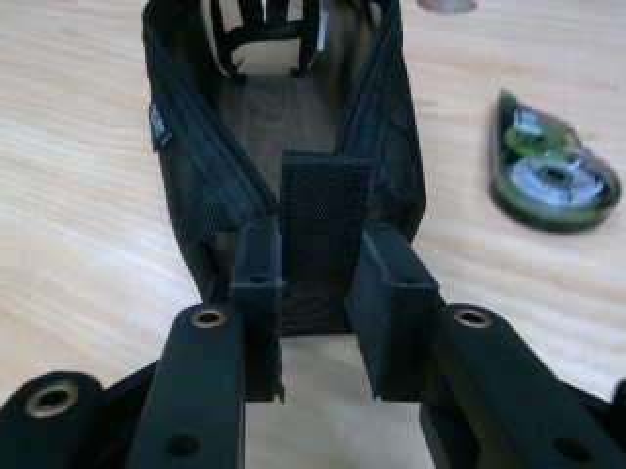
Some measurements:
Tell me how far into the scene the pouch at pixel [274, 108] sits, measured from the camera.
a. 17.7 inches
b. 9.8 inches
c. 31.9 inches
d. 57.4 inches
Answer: b.
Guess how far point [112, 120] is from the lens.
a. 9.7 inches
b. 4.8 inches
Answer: a.
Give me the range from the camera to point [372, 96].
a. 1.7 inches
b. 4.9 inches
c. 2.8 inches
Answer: b.
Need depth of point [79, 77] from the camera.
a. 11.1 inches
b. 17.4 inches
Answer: a.
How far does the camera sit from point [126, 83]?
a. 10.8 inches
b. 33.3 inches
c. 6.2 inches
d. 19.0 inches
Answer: a.
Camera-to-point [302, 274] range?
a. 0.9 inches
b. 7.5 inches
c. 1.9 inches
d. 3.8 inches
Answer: d.
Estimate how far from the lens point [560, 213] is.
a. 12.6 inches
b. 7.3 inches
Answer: b.
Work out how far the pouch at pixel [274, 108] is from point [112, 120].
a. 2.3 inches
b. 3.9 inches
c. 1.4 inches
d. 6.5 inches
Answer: b.
